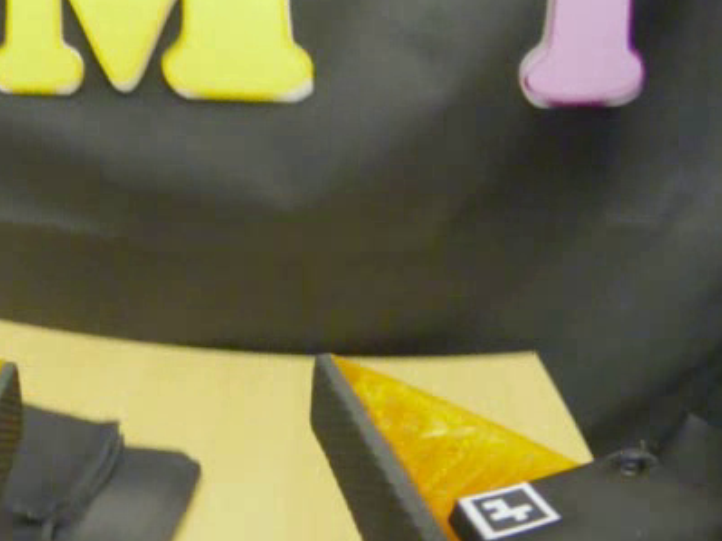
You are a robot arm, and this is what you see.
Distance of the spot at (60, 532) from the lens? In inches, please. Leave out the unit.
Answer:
14.8
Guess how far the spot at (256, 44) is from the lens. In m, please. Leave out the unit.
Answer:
0.494
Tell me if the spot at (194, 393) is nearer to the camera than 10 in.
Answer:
No.
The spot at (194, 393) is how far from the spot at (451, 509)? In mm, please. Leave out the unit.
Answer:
564
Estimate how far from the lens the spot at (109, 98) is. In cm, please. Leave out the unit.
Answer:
50.7
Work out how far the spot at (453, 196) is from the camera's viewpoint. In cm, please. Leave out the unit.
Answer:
60.6
